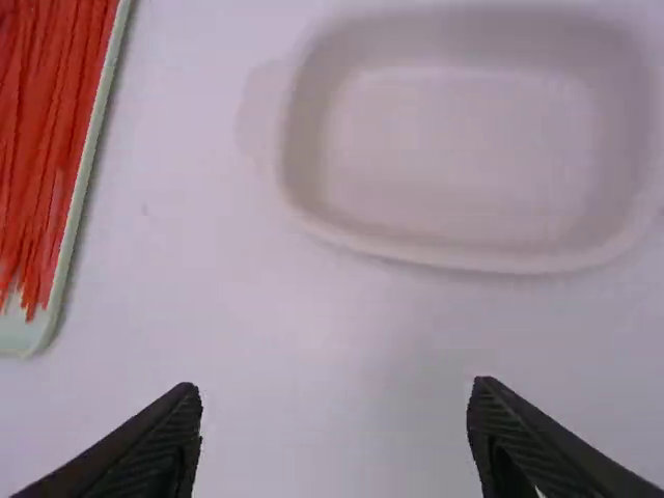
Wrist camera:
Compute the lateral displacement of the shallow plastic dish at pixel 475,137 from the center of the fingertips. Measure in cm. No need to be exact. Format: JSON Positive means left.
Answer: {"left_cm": -8}
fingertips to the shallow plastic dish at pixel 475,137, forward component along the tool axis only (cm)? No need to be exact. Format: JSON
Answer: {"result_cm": 18}
